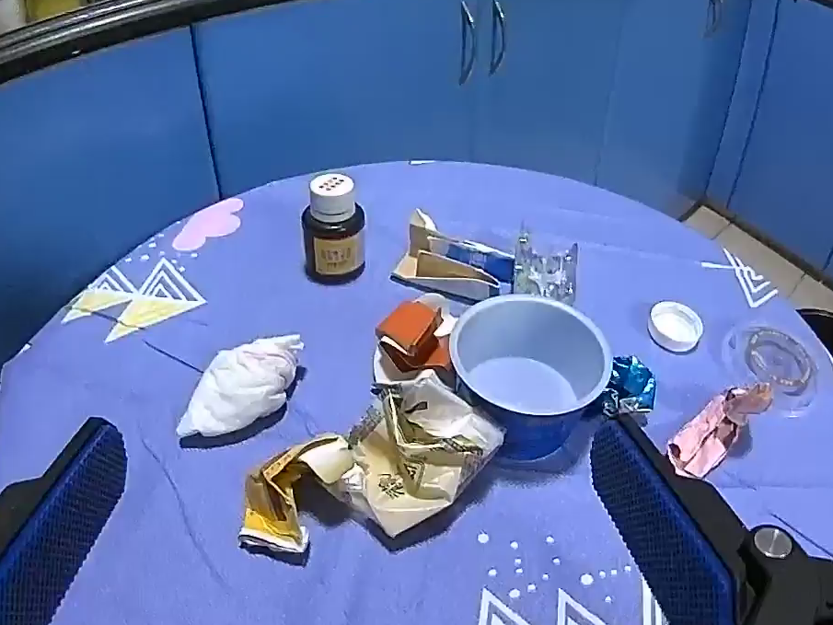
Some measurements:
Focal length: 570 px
far object the blue wrapper at pixel 632,383 vs the small brown bottle at pixel 330,221: The small brown bottle.
breadth of the small brown bottle at pixel 330,221: 41 millimeters.
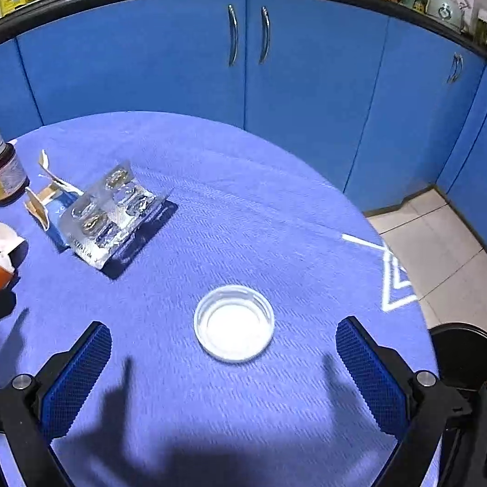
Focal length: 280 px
breadth of the white lid at pixel 235,319: 41 millimeters.
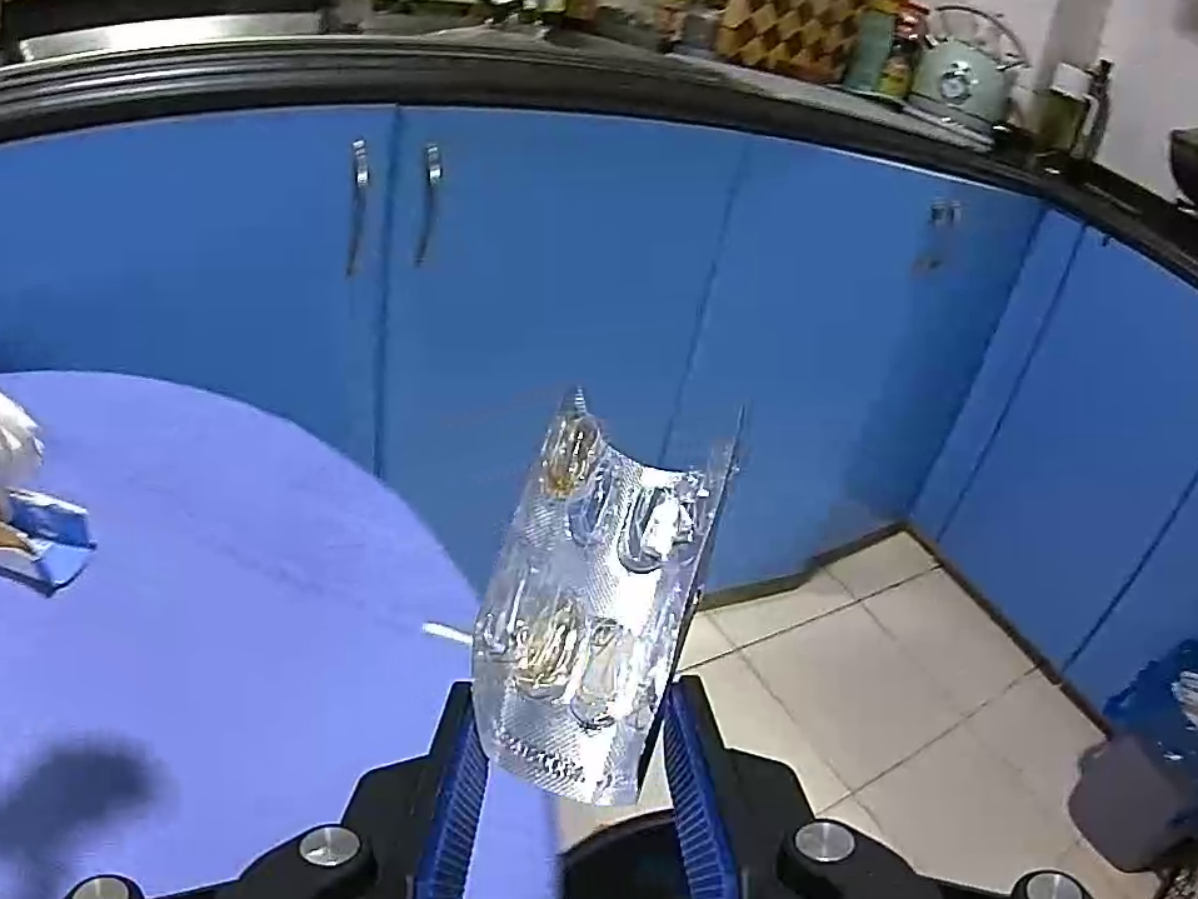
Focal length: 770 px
breadth of the silver blister pack at pixel 592,590: 35 millimeters.
